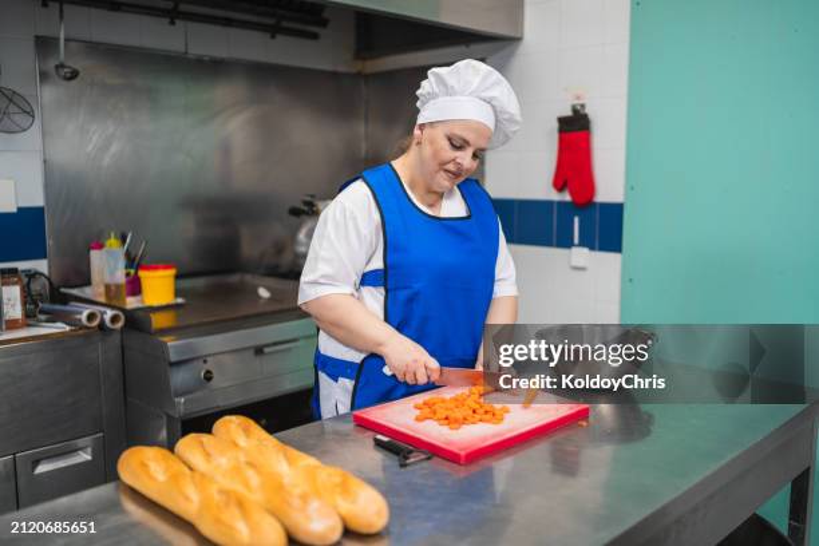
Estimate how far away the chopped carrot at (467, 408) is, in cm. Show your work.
Endpoints: (415, 419), (507, 407)
Physical size ≈ 20.7 cm
Size in pixels = sqrt((507 - 415)^2 + (419 - 407)^2) = 93 px
Focal length ≈ 740 px
Depth = focal length * physical size / size in pixels = 740 * 20.7 / 93 = 164.7 cm
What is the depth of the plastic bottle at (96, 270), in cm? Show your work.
Endpoints: (96, 241), (97, 299)
Physical size ≈ 23.7 cm
Size in pixels = sqrt((97 - 96)^2 + (299 - 241)^2) = 58 px
Depth = focal length * physical size / size in pixels = 740 * 23.7 / 58 = 302.4 cm
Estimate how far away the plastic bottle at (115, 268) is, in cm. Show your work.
Endpoints: (114, 232), (114, 304)
Physical size ≈ 28.7 cm
Size in pixels = 304 - 232 = 72 px
Depth = focal length * physical size / size in pixels = 740 * 28.7 / 72 = 295.0 cm
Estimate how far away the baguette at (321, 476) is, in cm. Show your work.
Endpoints: (228, 415), (385, 528)
Physical size ≈ 32.2 cm
Size in pixels = sqrt((385 - 228)^2 + (528 - 415)^2) = 193 px
Depth = focal length * physical size / size in pixels = 740 * 32.2 / 193 = 123.5 cm
